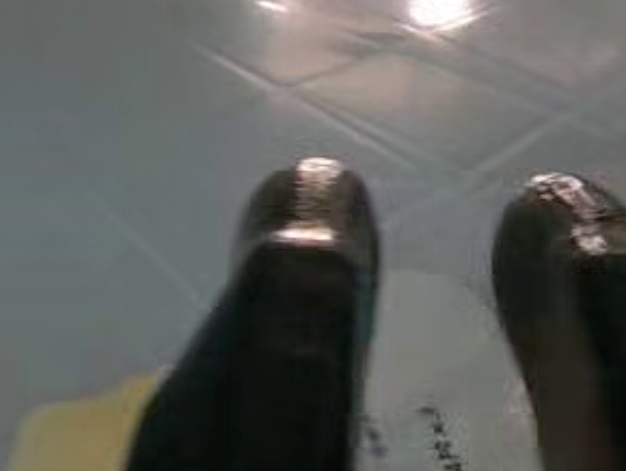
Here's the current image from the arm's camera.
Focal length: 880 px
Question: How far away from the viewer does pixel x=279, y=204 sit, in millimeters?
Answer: 87

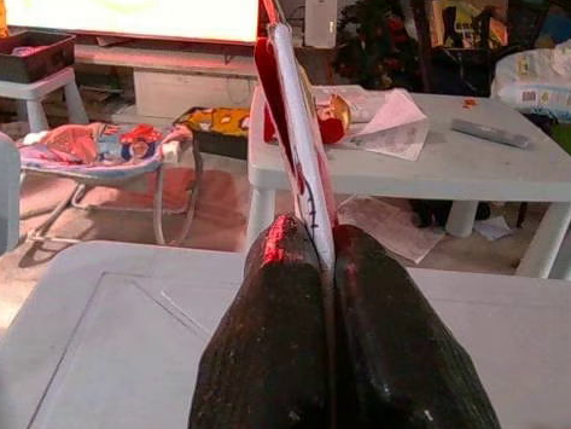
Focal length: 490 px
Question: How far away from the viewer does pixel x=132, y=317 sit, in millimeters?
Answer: 232

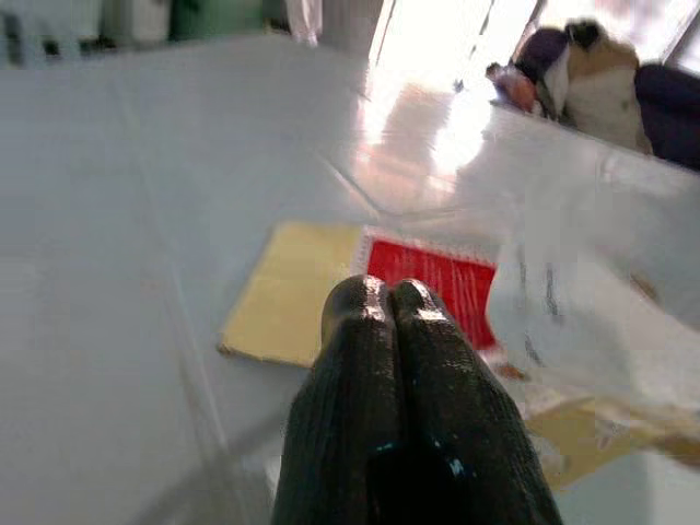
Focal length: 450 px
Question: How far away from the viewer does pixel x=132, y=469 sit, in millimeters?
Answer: 99

